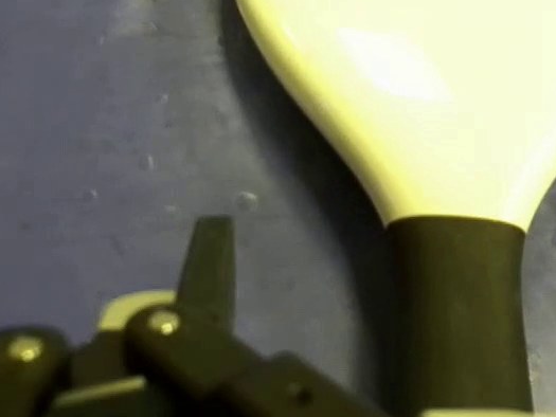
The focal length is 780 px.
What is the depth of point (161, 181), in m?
0.235
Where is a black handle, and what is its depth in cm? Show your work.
Location: (454, 253)
Edges: (400, 318), (521, 311)
Span in the image = √((521 - 400)² + (318 - 311)²) = 121 px
Physical span ≈ 3.0 cm
Distance = focal length · physical span / span in the image = 780 · 3.0 / 121 = 19.3 cm
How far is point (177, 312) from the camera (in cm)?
11.7
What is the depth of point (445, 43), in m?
0.231
